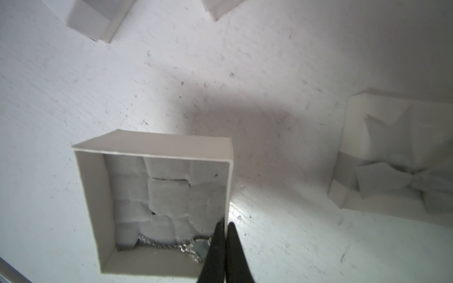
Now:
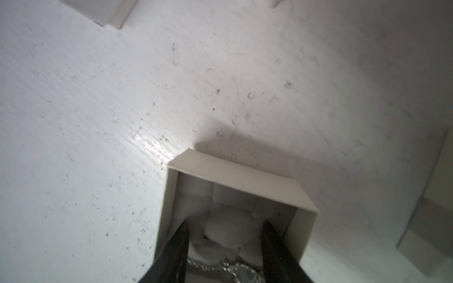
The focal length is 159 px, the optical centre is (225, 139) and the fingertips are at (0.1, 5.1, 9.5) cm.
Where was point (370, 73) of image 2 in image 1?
[287, 62]
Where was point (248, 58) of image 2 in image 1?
[202, 57]
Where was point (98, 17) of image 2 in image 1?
[92, 35]
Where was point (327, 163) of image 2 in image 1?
[267, 131]
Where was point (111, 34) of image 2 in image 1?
[103, 47]
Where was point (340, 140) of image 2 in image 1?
[273, 113]
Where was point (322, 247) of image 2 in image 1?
[272, 202]
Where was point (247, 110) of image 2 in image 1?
[205, 96]
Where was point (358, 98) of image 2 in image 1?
[282, 80]
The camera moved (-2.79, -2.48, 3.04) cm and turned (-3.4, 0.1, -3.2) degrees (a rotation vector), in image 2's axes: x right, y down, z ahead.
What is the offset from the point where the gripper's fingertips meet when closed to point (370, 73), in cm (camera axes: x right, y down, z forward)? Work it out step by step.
Same point in image 1: (287, 62)
Lens distortion: small
Corrected for the turn = (287, 62) rotated by (3.4, -0.1, 3.2) degrees = (293, 54)
Disparity in x = 293 - 370 = -77 px
Pixels from centre = 293 - 225 = 68 px
Depth = (focal length × move right - pixels from centre × move ahead) / disparity = (159 × (-2.79) - 68 × 3.04) / (-77) = (-443.61 - 206.72) / (-77) = -650.33 / (-77) = 8.4 cm
Right of the camera ≈ 7.7 cm
Down from the camera ≈ -3.3 cm
Offset = (right, down, depth) - fingertips = (7.7, -3.3, 8.4) - (0.1, 5.1, 9.5) = (7.6, -8.4, -1.1) cm
Between the fingers? no
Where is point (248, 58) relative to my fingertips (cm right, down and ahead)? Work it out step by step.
Same point in image 1: (202, 57)
Lens distortion: small
Corrected for the turn = (202, 57) rotated by (3.4, -0.1, 3.2) degrees = (206, 43)
Disparity in x = 206 - 248 = -42 px
Pixels from centre = 206 - 225 = -19 px
Depth = (focal length × move right - pixels from centre × move ahead) / disparity = (159 × (-2.79) - (-19) × 3.04) / (-42) = (-443.61 - (-57.76)) / (-42) = -385.85 / (-42) = 9.2 cm
Right of the camera ≈ 1.4 cm
Down from the camera ≈ -4.4 cm
Offset = (right, down, depth) - fingertips = (1.4, -4.4, 9.2) - (0.1, 5.1, 9.5) = (1.3, -9.5, -0.3) cm
Between the fingers? no
